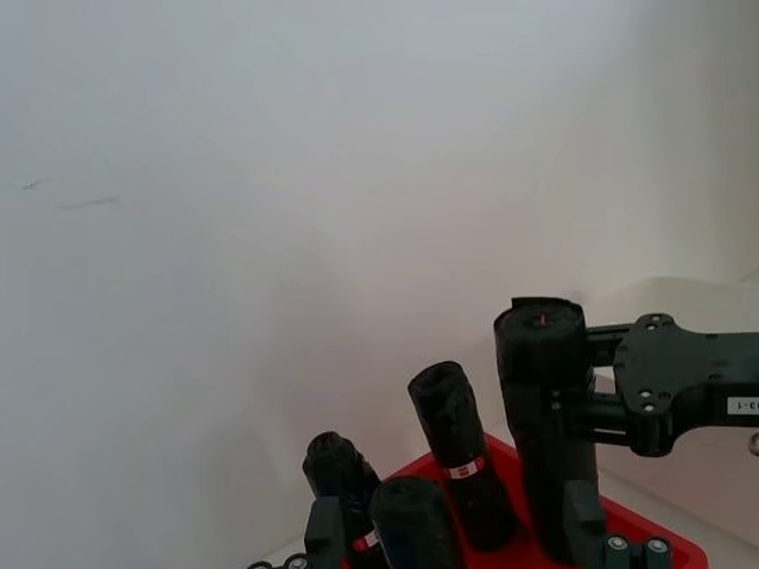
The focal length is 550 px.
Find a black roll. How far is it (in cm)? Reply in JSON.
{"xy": [410, 515], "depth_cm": 27.4}
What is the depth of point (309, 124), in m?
0.480
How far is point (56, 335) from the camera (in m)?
0.417
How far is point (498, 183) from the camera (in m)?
0.582
